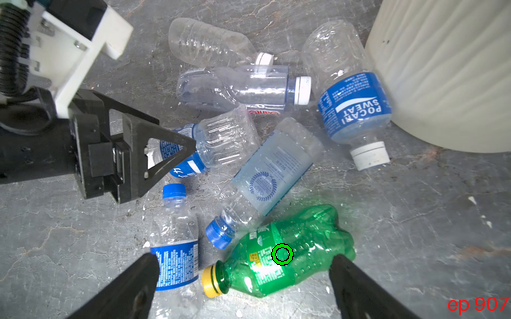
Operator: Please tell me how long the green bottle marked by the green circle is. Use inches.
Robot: Looks like 6.1 in.
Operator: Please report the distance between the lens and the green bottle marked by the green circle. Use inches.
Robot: Somewhere near 6.7 in.
